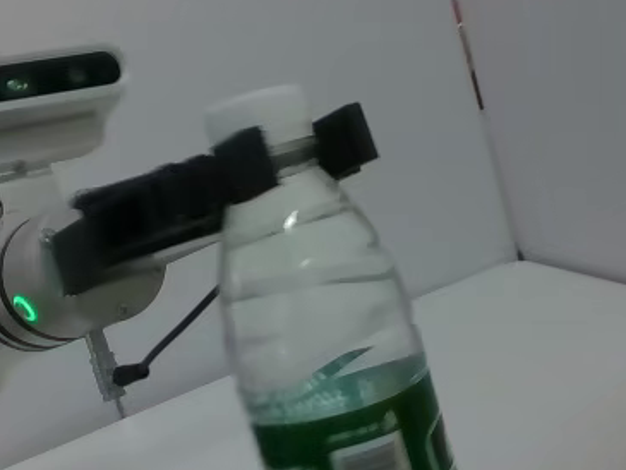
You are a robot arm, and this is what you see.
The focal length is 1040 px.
**What's the range from the camera to the spot at pixel (294, 72), in cm? Format: JSON**
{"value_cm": 91.8}

**Estimate the distance between the camera and the spot at pixel (498, 239). (Unit: cm) Format: JSON**
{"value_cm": 101.6}

**How far into the scene is the spot at pixel (578, 301), counting from the camera, in cm? Format: JSON**
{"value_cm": 86.4}

**is the spot at pixel (571, 139) closer than 39 centimetres to the camera
Format: JSON**
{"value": false}

